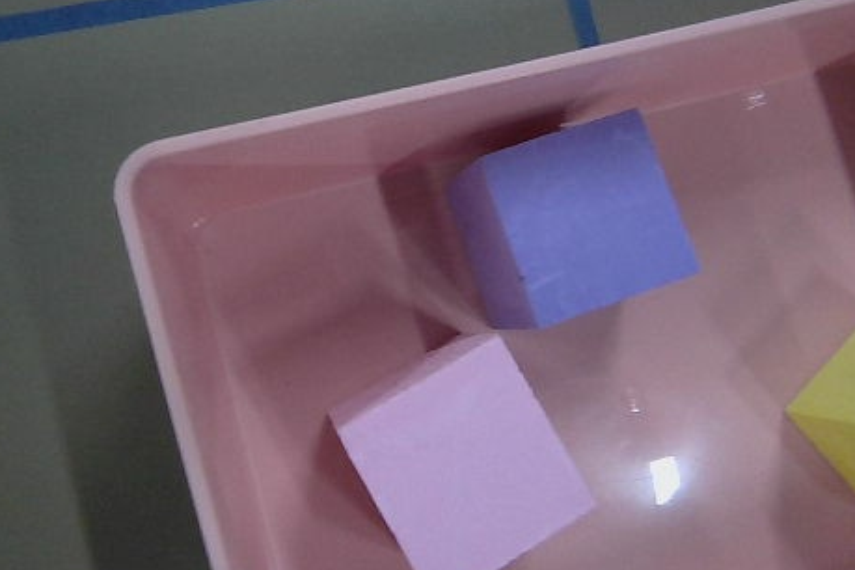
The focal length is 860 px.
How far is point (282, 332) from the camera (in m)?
0.33
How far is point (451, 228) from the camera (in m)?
0.34
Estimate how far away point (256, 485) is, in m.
0.32
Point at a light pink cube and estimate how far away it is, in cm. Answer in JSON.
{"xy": [474, 479], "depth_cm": 27.7}
